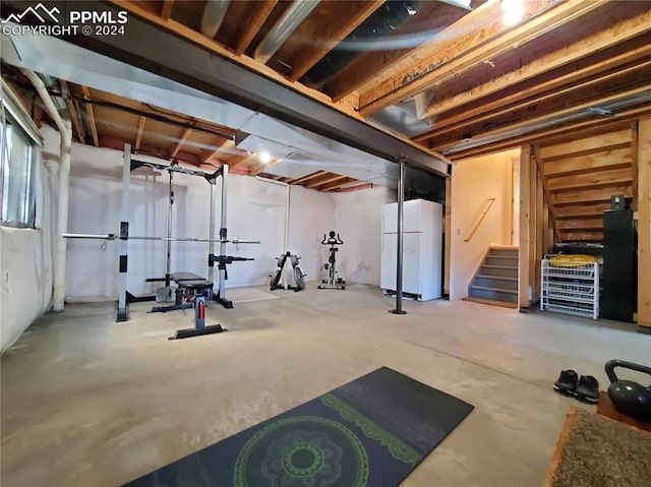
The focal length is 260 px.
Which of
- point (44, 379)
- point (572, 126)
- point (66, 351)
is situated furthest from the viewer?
point (572, 126)

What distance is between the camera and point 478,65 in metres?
2.56

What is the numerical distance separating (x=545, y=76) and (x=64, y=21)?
4017 millimetres

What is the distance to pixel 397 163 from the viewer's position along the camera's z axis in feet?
13.8

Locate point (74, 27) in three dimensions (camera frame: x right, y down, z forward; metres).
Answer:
(-1.61, -1.38, 1.69)

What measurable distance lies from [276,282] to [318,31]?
4.52 meters

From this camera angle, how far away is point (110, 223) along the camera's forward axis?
14.4 ft

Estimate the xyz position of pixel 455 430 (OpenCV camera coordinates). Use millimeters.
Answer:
(680, 981, 1388)

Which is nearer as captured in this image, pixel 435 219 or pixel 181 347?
pixel 181 347

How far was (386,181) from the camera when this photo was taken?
5625 mm

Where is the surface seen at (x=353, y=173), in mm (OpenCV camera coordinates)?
(516, -1294, 4879)

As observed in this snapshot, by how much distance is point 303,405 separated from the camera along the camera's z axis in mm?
1560

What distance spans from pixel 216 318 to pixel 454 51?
381 cm

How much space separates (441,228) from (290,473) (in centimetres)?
493

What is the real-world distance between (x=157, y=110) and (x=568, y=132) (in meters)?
5.50

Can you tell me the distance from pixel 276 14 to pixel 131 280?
459 centimetres

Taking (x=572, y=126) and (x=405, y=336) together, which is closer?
(x=405, y=336)

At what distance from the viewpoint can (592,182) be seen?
3.98 metres

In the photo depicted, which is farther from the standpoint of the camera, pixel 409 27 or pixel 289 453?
pixel 409 27

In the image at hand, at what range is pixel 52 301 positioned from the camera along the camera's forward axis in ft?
11.5

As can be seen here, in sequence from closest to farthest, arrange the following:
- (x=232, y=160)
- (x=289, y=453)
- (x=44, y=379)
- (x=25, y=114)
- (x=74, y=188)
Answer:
(x=289, y=453) → (x=44, y=379) → (x=25, y=114) → (x=74, y=188) → (x=232, y=160)

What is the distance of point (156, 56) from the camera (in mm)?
1905

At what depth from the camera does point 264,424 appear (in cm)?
139
